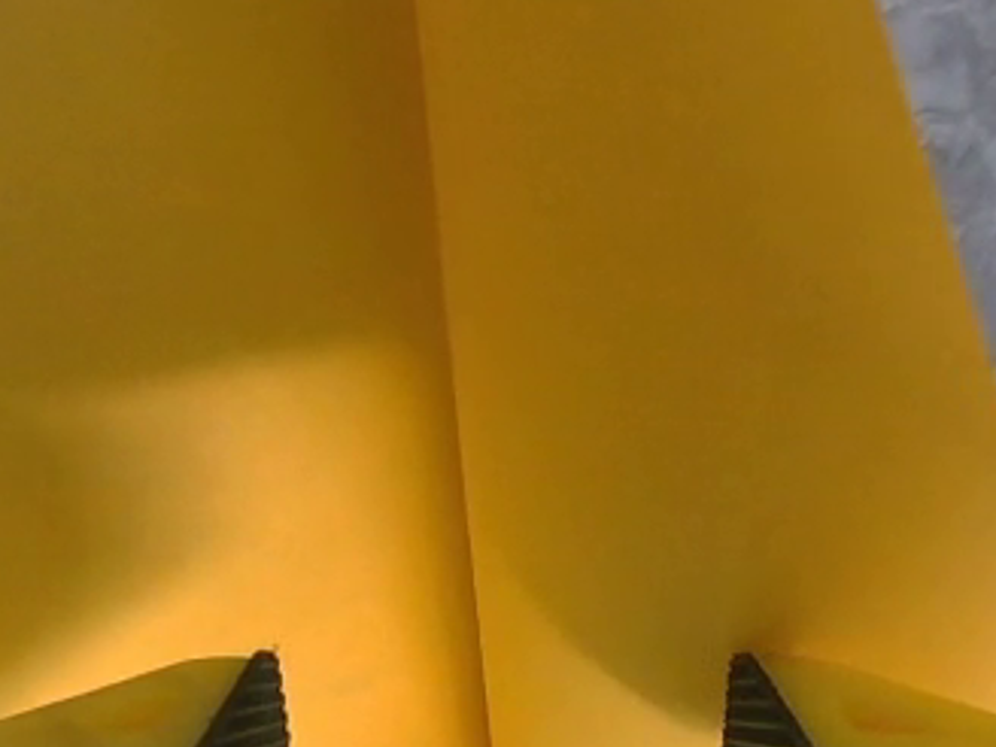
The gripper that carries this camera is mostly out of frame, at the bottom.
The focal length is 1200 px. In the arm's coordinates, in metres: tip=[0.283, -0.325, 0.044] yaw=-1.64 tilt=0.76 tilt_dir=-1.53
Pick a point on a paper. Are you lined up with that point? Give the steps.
Paper: at (83, 150)
Where the gripper would land if it went straight down: (306, 571)
Error right in the image ≈ -0.015 m
Error up in the image ≈ 0.044 m
Image right, in the arm's axes = (cos(yaw), sin(yaw)) = (cos(-1.64), sin(-1.64)) = (-0.069, -0.998)
Image up, in the arm's axes = (-sin(yaw), cos(yaw)) = (0.998, -0.069)
Move = error right × image right + error up × image up = -0.015 × (-0.069, -0.998) + 0.044 × (0.998, -0.069) = (0.045, 0.012) m
New position = tip + move = (0.283, -0.325) + (0.045, 0.012) = (0.328, -0.313) m
Distance to move = √(0.045² + 0.012²) = 0.047 m
Lined up (within 0.02 m)? 0.047 ≥ 0.02, so no
